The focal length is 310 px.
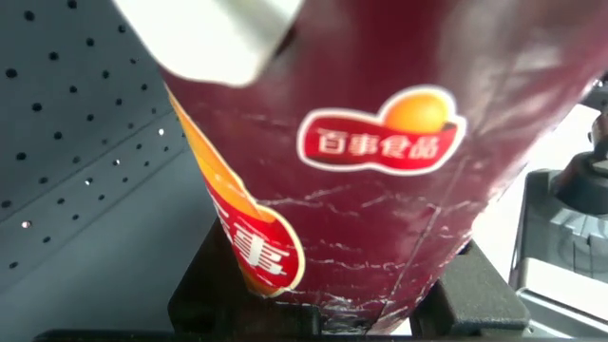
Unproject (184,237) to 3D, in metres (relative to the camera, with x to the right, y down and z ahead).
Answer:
(-0.105, 0.056, 0.274)

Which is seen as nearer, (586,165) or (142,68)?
(142,68)

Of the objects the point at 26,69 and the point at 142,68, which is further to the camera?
the point at 142,68

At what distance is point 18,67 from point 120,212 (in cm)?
14.0

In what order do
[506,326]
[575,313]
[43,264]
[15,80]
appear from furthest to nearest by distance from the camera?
[575,313] > [43,264] > [15,80] > [506,326]

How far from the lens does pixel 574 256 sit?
42.7 centimetres

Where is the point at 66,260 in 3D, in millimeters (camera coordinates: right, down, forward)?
(-189, 69, 246)

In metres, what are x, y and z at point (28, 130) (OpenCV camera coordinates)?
(-0.177, -0.029, 0.198)

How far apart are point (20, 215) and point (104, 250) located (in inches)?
2.47

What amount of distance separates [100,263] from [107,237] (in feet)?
0.08

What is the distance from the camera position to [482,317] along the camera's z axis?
0.216 ft

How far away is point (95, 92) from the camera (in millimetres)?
225

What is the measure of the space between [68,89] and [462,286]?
0.828 ft

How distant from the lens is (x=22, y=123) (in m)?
0.19

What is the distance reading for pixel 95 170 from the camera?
0.828 feet

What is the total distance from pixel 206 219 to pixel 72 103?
138mm

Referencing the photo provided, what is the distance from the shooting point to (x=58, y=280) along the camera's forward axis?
23.5 centimetres

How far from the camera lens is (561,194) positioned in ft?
1.56

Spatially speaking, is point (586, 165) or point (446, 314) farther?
point (586, 165)

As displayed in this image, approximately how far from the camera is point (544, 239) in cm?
44.3

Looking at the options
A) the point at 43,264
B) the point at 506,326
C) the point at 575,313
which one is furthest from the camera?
the point at 575,313

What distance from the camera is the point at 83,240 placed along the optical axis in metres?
0.26

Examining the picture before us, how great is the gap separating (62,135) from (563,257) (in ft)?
1.93
